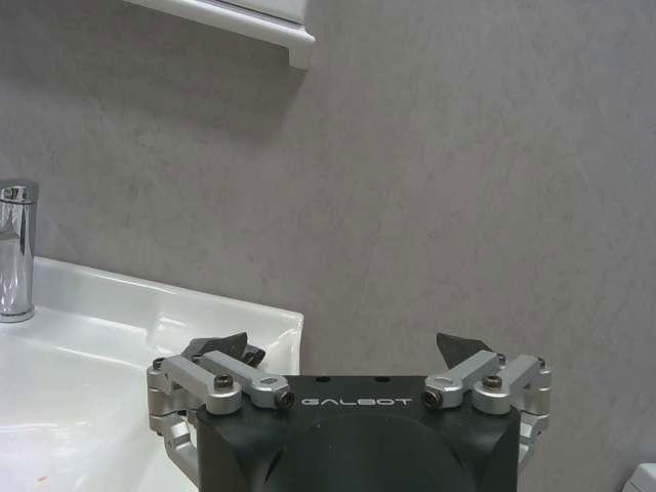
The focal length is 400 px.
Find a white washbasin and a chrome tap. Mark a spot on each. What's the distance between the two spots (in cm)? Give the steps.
White washbasin: at (76, 435), depth ≈ 47.9 cm
Chrome tap: at (18, 194), depth ≈ 49.4 cm
Offset across the image ≈ 30.4 cm
Depth offset = 49.4 - 47.9 = 1.5 cm
Straight-line distance = √(offset across the image² + depth offset²) = √(30.4² + 1.5²) = 30.4 cm
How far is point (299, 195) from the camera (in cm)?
61.3
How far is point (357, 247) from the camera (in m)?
0.637
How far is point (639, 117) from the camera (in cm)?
61.6
